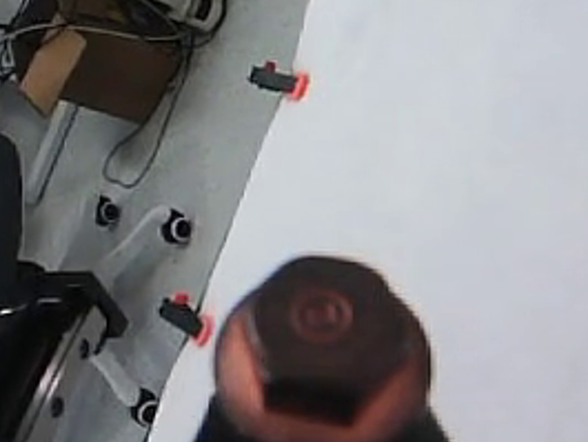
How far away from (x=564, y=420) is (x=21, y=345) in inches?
12.46

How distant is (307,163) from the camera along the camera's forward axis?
2.132ft

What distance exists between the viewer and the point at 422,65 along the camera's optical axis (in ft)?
1.931

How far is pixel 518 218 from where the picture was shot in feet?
1.640

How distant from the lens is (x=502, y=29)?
54.5 centimetres

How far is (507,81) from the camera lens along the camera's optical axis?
53.1cm

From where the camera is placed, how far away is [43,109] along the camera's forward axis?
7.824ft

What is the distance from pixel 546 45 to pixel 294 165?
198mm

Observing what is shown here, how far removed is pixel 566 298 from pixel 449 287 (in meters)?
0.072

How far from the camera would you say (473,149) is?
53.6 centimetres

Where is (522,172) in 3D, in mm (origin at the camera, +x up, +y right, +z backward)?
(23, 107, -505)

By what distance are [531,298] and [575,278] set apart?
25mm

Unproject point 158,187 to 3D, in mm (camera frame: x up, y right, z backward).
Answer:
(71, -286, -2306)

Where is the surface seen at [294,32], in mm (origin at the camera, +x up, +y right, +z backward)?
(357, 0, -2033)

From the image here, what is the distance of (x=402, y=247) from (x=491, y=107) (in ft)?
0.278

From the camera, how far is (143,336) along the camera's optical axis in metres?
2.158

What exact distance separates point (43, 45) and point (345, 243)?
1.945 metres

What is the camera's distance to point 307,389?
0.089 m
